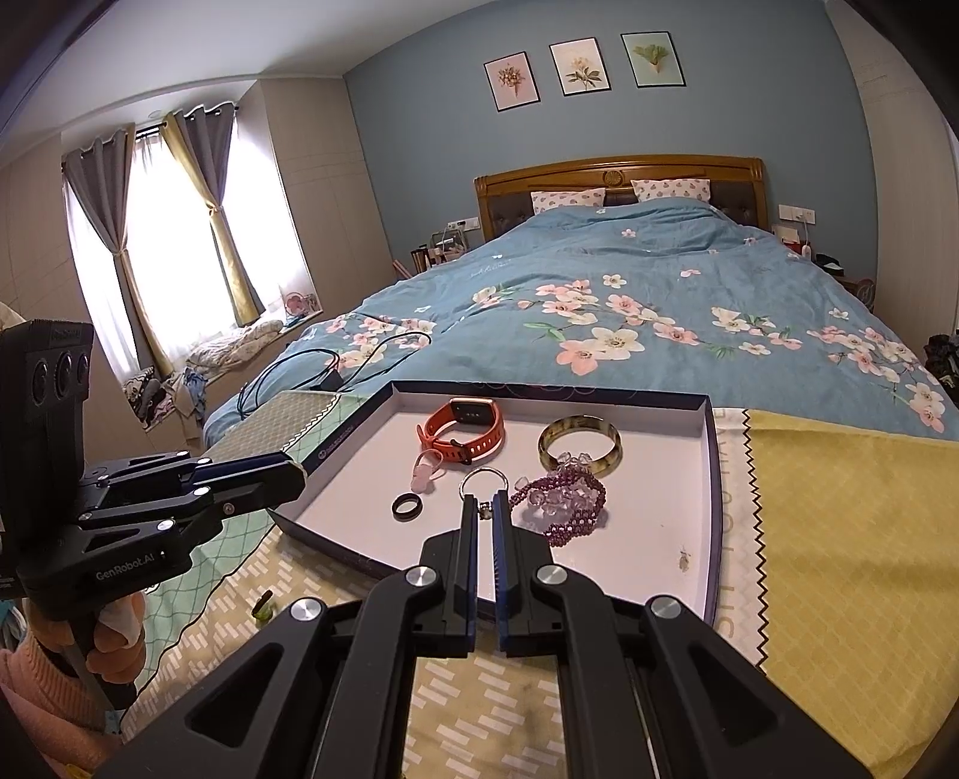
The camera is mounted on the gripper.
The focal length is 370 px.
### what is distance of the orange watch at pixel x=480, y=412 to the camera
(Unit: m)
The orange watch at pixel x=480, y=412 sits about 0.31 m away.

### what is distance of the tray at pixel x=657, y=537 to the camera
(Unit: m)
The tray at pixel x=657, y=537 sits about 0.19 m away.

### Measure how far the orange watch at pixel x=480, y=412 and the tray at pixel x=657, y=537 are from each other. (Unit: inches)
Straight line: 7 in.

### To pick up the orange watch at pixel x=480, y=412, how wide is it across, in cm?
It's about 6 cm across.

